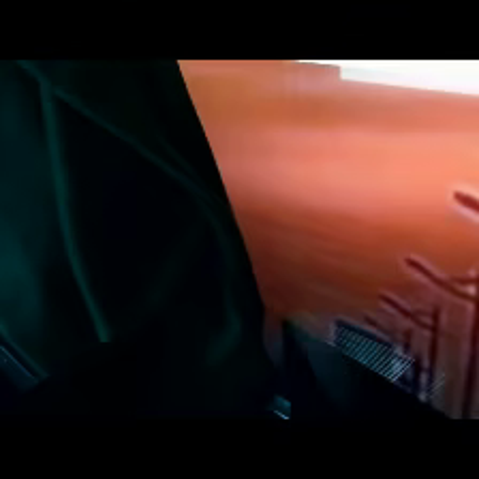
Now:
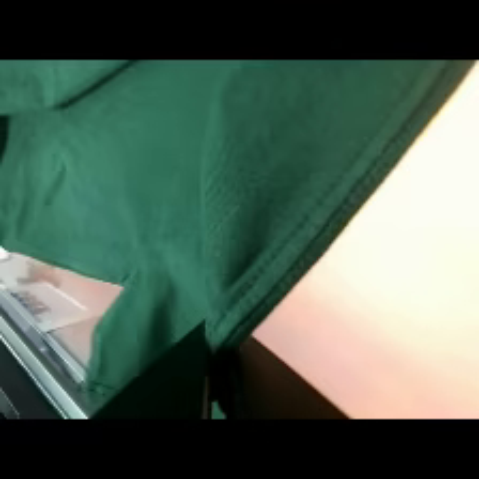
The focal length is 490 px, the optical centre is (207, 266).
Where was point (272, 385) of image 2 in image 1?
on the gripper
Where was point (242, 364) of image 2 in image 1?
on the gripper
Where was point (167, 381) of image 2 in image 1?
on the gripper
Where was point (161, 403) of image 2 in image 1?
on the gripper
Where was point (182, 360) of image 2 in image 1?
on the gripper
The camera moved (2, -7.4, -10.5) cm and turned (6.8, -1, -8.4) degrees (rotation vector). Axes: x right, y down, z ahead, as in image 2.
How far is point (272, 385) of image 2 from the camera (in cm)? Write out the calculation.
Same point in image 1: it moves with the camera, so can't triangulate
Depth by eye: about 11.4 cm
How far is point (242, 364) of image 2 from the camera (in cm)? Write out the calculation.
Same point in image 1: it moves with the camera, so can't triangulate
Depth by eye: about 12.7 cm
